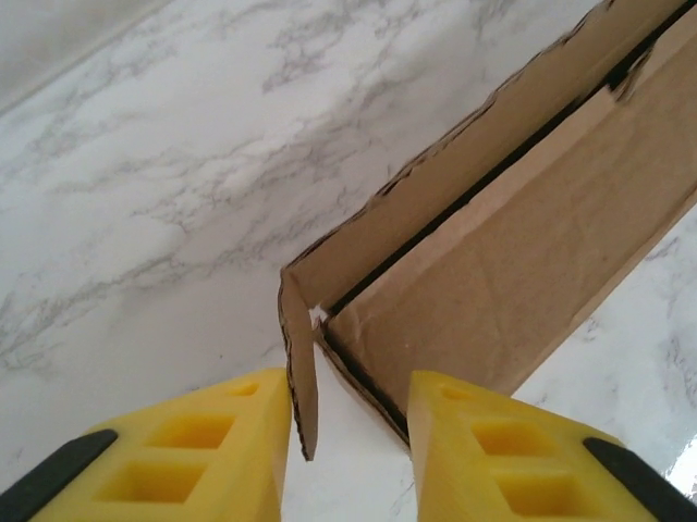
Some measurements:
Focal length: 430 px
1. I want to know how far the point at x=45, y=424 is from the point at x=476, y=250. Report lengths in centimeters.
Best guess: 31 centimeters.
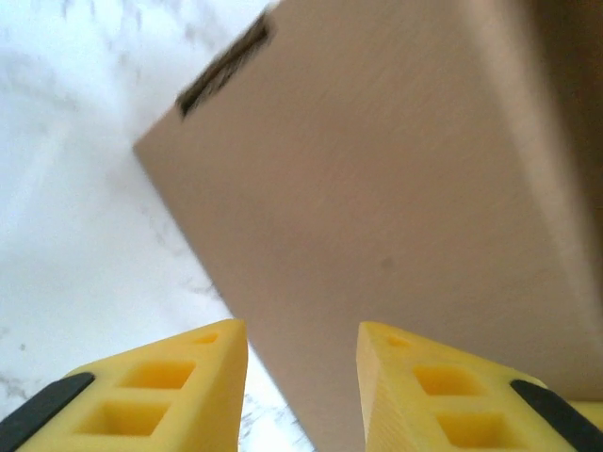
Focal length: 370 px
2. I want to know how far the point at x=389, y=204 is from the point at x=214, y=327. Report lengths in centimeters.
Best guess: 7 centimeters.
